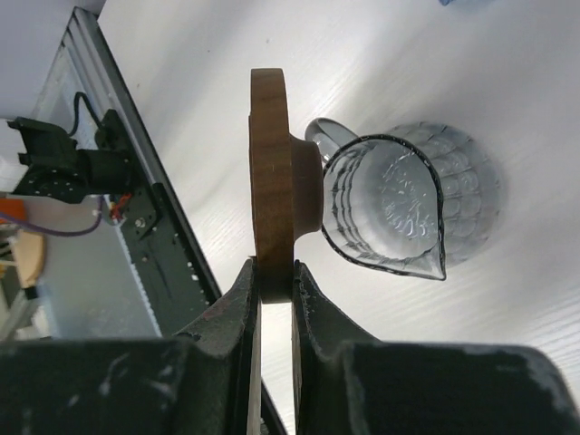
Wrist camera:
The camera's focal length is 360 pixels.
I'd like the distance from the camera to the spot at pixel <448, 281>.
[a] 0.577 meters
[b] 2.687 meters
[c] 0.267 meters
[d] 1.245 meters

[c] 0.267 meters

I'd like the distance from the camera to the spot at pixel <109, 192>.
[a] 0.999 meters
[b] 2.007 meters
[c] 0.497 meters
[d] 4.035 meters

[c] 0.497 meters

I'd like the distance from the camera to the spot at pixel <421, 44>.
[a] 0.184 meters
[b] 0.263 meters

[b] 0.263 meters

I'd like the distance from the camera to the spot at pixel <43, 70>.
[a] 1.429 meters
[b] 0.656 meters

[b] 0.656 meters

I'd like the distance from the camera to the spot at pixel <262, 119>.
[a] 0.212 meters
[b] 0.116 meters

[b] 0.116 meters

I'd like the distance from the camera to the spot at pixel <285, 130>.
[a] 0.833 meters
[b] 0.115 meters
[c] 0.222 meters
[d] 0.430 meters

[b] 0.115 meters

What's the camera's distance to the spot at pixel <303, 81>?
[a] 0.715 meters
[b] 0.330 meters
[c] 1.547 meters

[b] 0.330 meters

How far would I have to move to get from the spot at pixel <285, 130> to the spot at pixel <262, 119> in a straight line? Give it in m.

0.009 meters.

